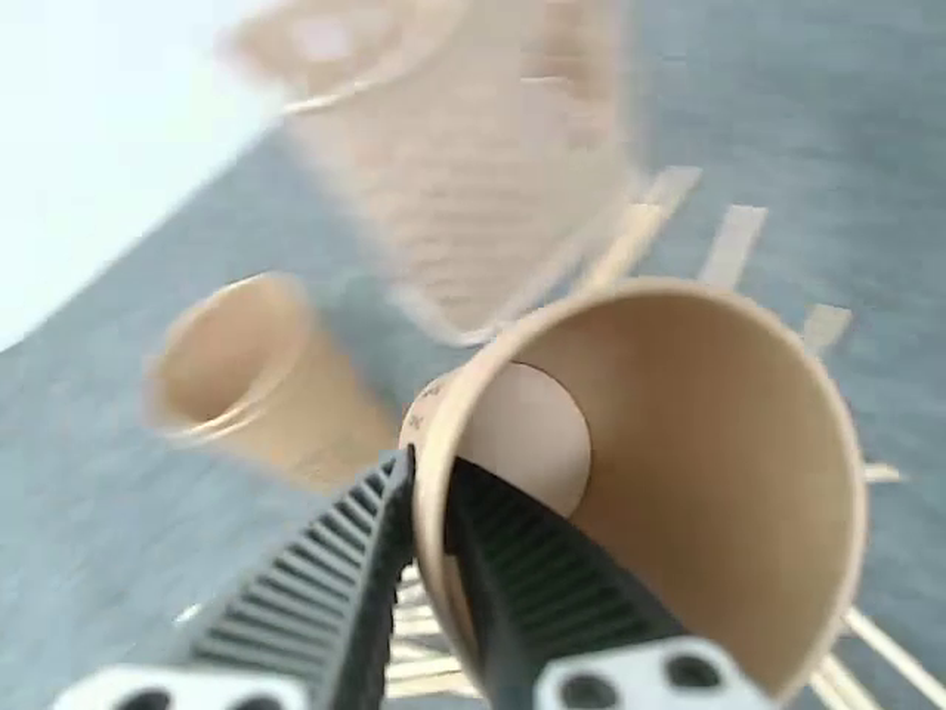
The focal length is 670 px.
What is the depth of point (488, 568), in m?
0.097
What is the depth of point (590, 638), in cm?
8.2
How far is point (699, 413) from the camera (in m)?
0.148
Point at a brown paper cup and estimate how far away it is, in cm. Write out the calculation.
Pixel: (244, 355)
Edge pixels: (195, 307), (319, 489)
Apparent span = sqrt((319 - 195)^2 + (489 - 307)^2) = 220 px
Actual span ≈ 9.4 cm
Depth = focal length * actual span / apparent span = 670 * 9.4 / 220 = 28.6 cm
